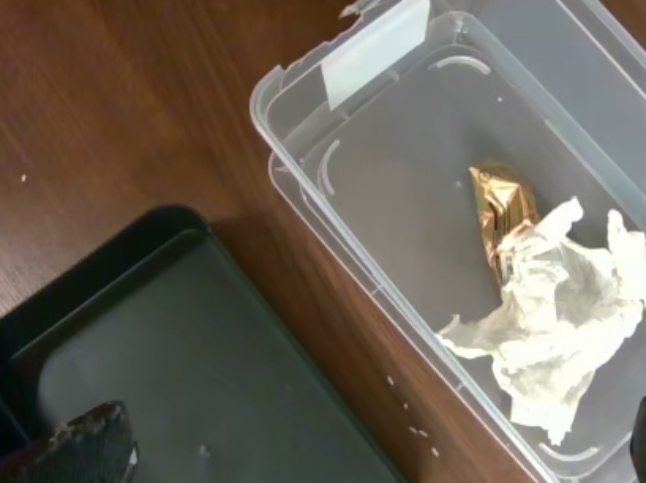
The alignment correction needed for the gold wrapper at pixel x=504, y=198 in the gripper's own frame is 3 inches right and 2 inches down.
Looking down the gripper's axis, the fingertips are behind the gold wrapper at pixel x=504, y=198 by 10 inches.
